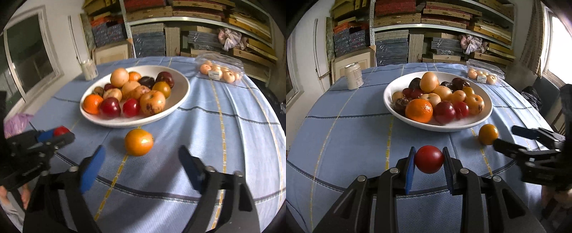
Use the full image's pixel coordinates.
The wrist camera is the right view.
Prompt: Estimate depth: the orange fruit located at (x=488, y=134). I need it in mm. Just the number.
Response: 162

Prompt: I want to know how far the white bowl located at (x=397, y=84) is from the camera. I need it in mm. Just the number.
Response: 271

Prompt: Which is at a greater distance from the camera, the small red fruit located at (x=429, y=159) or the blue checked cloth located at (x=348, y=134)?
Response: blue checked cloth

Prompt: Quick one: the pale can located at (x=354, y=75) nearer the lens than pixel (x=441, y=171)?
Response: no

Prompt: Report the depth value at pixel (x=362, y=75). I need it in mm. Just the number.
Response: 410

